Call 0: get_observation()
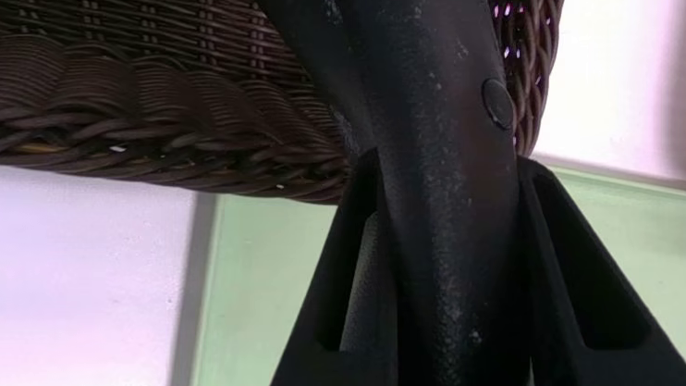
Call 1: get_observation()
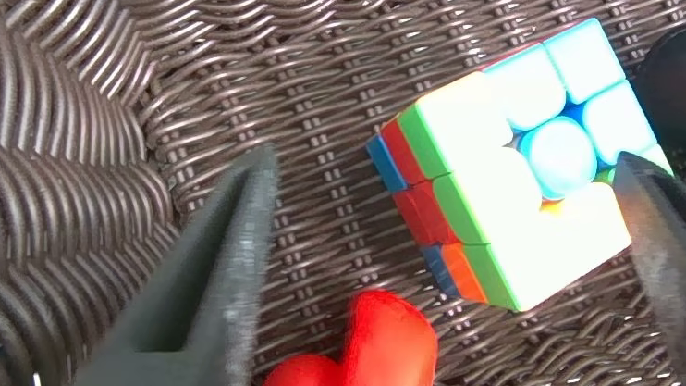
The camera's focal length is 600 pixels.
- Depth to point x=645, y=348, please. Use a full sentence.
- In camera coordinates, point x=645, y=348 has a depth of 0.180 m.
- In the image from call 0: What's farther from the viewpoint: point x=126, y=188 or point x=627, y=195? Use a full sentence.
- Comparing point x=627, y=195 and point x=126, y=188, the more distant object is point x=627, y=195.
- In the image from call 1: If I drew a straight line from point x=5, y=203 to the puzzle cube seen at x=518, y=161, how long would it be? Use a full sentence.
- A straight line from point x=5, y=203 to the puzzle cube seen at x=518, y=161 would be 0.108 m long.
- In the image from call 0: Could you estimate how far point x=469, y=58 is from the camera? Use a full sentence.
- In camera coordinates, point x=469, y=58 has a depth of 0.086 m.
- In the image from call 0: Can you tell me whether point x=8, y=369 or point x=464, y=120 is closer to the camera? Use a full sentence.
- Between point x=8, y=369 and point x=464, y=120, the one more in the foreground is point x=464, y=120.
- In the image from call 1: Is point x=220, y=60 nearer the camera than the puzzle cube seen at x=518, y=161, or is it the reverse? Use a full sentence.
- Comparing point x=220, y=60 with the puzzle cube seen at x=518, y=161, the nearer to the camera is the puzzle cube seen at x=518, y=161.
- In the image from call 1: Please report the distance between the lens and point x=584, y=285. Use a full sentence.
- Point x=584, y=285 sits 0.205 m from the camera.
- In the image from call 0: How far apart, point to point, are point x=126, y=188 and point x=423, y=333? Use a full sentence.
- The vector from point x=126, y=188 to point x=423, y=333 has a length of 0.201 m.
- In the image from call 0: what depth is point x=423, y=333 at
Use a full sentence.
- Looking through the camera, point x=423, y=333 is about 0.085 m away.
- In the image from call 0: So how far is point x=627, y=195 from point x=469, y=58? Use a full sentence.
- Point x=627, y=195 and point x=469, y=58 sit about 0.306 m from each other.
